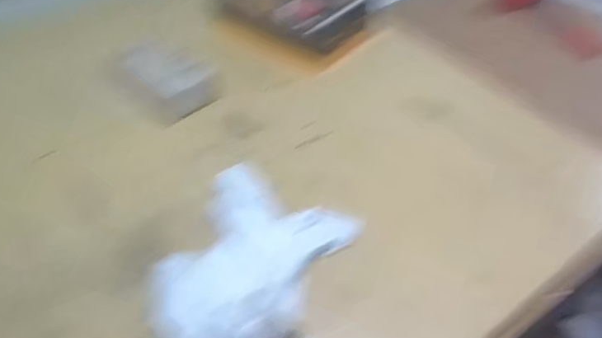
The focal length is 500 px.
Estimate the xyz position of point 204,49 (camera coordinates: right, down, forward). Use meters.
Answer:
(-0.202, -0.256, 1.053)

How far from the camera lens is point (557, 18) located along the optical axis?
1.18 metres

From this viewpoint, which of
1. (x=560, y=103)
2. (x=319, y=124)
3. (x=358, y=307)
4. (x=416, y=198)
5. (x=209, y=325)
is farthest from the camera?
(x=560, y=103)

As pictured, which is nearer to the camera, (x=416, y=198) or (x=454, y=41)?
(x=416, y=198)

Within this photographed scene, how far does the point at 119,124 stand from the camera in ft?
2.81

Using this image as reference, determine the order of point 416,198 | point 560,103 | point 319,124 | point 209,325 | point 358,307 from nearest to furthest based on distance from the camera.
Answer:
1. point 209,325
2. point 358,307
3. point 416,198
4. point 319,124
5. point 560,103

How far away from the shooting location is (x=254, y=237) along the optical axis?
0.68m

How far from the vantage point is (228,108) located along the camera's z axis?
0.95 metres

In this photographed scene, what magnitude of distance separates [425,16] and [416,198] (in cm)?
54.6

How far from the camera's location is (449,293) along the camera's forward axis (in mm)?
705

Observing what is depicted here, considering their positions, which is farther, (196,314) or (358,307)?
(358,307)

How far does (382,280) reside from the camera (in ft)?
2.38

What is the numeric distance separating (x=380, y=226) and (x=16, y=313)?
51.1 cm

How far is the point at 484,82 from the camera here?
1112mm

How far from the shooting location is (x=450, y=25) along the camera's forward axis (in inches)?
46.33

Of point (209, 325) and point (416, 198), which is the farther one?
point (416, 198)

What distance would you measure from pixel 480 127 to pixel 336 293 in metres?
0.47

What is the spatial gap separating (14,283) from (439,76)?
33.63 inches

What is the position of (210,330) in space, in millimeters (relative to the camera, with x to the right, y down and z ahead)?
(-103, 186, 603)

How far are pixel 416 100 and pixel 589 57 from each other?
0.47 meters

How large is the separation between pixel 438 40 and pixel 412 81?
17.7 centimetres

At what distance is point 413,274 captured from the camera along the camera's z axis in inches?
28.91

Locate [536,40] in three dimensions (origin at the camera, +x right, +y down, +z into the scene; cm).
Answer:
(58.2, -31.6, 116.3)
